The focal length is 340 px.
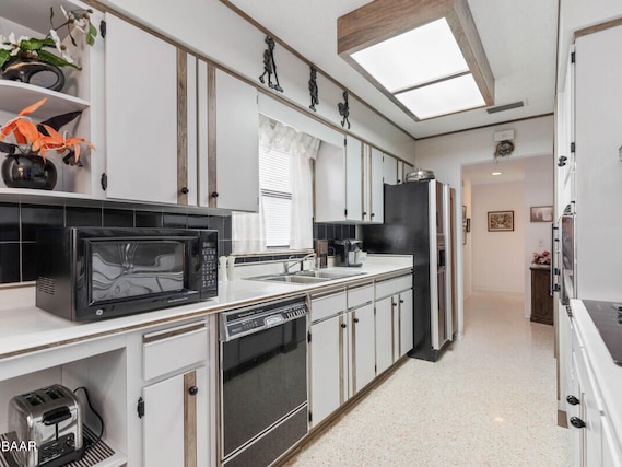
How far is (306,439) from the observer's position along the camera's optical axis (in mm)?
2098

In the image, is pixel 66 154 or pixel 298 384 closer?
pixel 66 154

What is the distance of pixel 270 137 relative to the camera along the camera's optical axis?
275cm

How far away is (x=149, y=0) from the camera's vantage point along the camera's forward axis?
5.24 feet

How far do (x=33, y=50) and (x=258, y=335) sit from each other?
152 centimetres

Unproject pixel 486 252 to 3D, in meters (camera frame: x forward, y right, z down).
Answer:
(7.77, 3.89, 0.41)

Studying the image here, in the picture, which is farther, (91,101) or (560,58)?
(560,58)

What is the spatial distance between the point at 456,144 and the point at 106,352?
15.0 ft

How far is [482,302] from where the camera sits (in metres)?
6.56

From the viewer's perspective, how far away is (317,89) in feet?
9.13

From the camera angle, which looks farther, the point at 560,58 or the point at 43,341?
the point at 560,58

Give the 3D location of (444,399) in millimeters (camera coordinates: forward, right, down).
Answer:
(2707, 1030, 1289)

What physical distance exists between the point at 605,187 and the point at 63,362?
2.27m

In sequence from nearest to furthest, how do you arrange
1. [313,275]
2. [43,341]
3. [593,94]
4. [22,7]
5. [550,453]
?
1. [43,341]
2. [22,7]
3. [593,94]
4. [550,453]
5. [313,275]

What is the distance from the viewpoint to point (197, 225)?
7.00 feet

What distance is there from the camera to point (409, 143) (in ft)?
15.3

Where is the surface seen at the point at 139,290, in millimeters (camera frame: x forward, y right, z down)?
(1369, -700, 231)

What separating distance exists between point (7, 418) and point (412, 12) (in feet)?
8.88

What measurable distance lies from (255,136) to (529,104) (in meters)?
3.20

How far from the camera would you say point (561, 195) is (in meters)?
2.84

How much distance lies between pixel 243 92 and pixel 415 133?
316cm

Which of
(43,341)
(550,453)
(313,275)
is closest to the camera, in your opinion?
(43,341)

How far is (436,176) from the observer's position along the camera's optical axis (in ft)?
15.5
